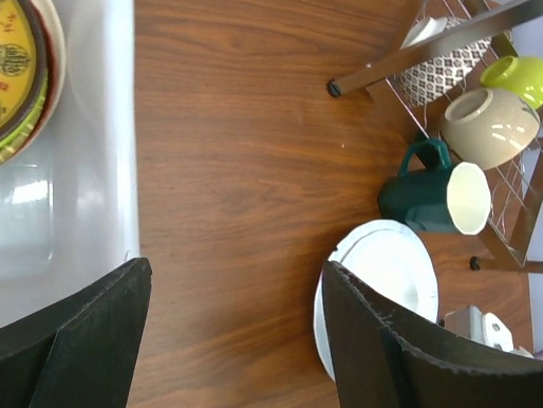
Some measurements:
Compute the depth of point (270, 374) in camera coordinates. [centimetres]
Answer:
Depth: 44.9 centimetres.
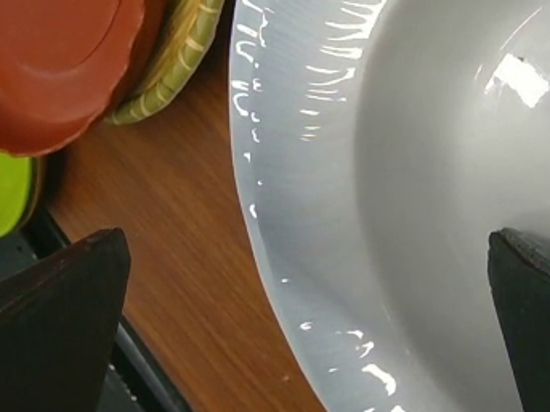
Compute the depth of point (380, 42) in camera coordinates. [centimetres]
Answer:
Depth: 13.7 centimetres.
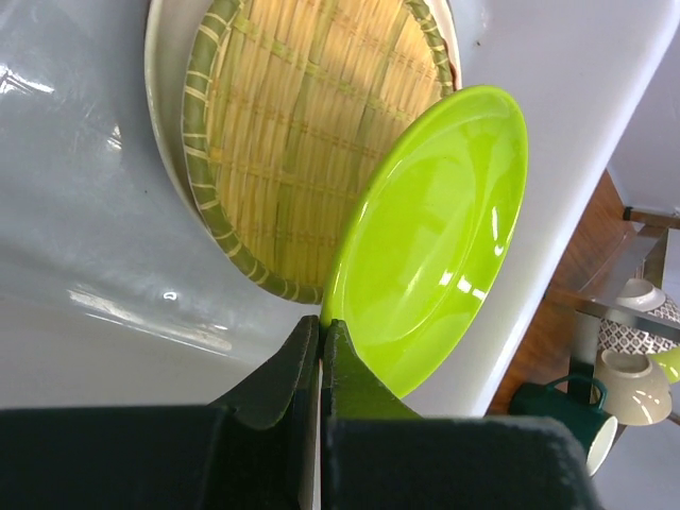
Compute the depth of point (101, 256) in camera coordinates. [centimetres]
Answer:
Depth: 20.8 centimetres.
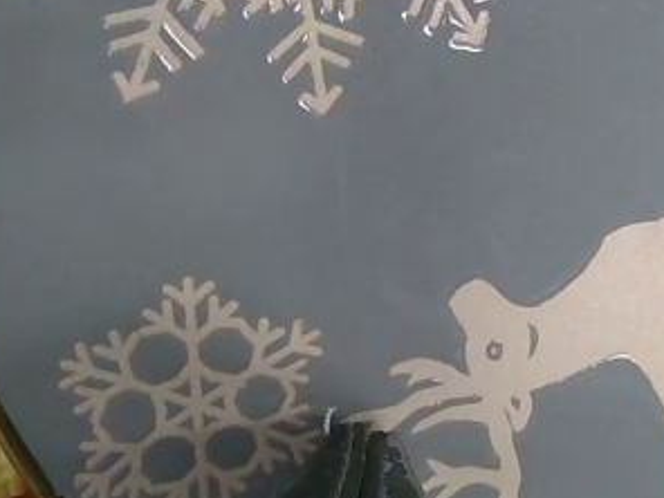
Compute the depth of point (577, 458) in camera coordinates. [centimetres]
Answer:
Depth: 14.9 centimetres.
